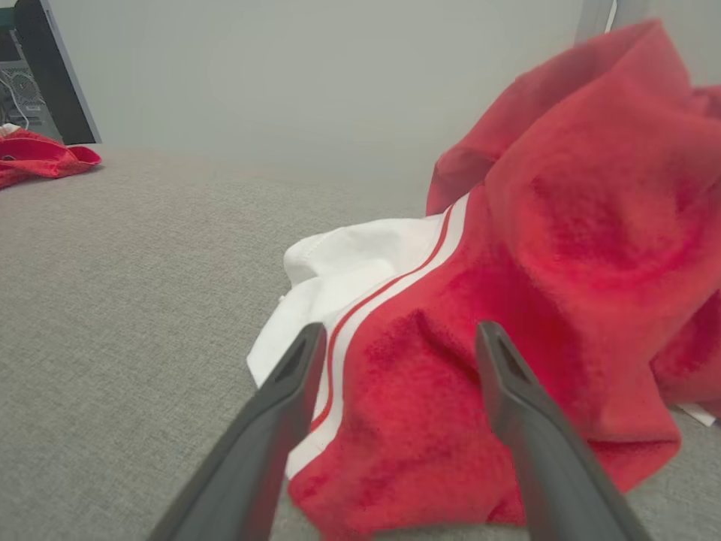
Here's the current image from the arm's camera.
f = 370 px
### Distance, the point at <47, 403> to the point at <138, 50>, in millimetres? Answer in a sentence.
From the point at <47, 403> to the point at <138, 50> it is 768 millimetres.

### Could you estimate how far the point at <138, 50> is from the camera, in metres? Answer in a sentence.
Relative to the camera, the point at <138, 50> sits at a depth of 0.708 metres.

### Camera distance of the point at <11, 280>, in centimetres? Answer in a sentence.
The point at <11, 280> is at a depth of 23.2 centimetres.

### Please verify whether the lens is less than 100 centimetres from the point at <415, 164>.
yes

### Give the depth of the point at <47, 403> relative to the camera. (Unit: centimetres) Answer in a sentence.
From the viewpoint of this photo, the point at <47, 403> is 16.4 centimetres away.

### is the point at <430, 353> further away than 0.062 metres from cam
yes

